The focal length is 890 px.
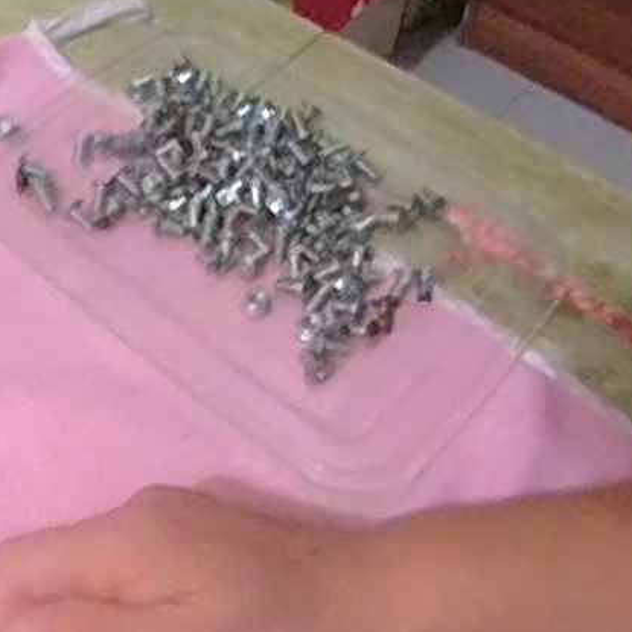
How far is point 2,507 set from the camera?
0.298 meters

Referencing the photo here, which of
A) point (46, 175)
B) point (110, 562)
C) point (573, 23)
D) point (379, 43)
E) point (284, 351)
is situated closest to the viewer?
point (110, 562)

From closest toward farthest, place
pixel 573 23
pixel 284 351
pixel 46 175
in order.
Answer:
1. pixel 284 351
2. pixel 46 175
3. pixel 573 23

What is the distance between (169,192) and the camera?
1.215 ft

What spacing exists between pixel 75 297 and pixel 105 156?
2.89 inches

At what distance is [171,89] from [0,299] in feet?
0.431

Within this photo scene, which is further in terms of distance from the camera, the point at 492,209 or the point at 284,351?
the point at 492,209

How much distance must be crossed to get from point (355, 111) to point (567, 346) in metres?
0.141

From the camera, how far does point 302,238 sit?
1.190ft

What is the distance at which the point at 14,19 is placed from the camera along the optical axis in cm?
44.7

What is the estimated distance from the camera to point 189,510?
24.8 cm

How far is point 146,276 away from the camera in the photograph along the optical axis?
35.2 centimetres

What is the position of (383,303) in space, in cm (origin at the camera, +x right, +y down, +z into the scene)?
(2.5, -0.5, 34.8)

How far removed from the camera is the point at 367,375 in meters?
0.337

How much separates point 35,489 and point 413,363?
0.483 ft

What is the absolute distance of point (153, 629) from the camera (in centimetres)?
22.9

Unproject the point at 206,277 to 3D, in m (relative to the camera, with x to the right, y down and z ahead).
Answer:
(-0.044, -0.015, 0.351)

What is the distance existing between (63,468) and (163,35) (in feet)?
0.773

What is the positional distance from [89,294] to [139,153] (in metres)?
0.074

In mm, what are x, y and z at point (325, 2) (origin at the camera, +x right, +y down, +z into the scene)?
(9, -366, 1035)

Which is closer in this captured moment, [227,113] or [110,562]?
[110,562]

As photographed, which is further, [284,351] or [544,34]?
[544,34]

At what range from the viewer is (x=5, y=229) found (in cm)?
36.1
